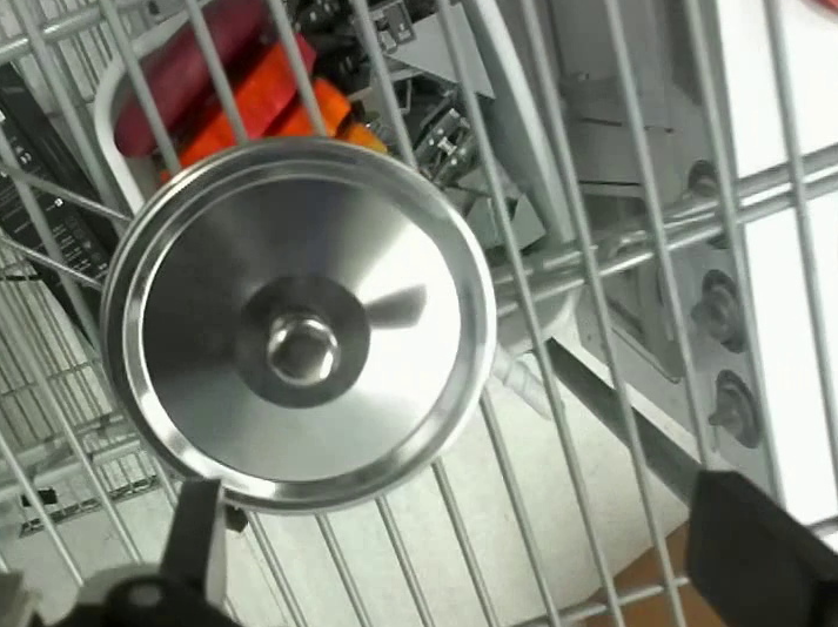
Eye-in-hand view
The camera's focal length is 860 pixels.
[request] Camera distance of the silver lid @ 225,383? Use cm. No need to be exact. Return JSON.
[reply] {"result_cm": 23}
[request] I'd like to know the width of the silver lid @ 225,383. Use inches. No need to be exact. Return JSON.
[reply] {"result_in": 4}
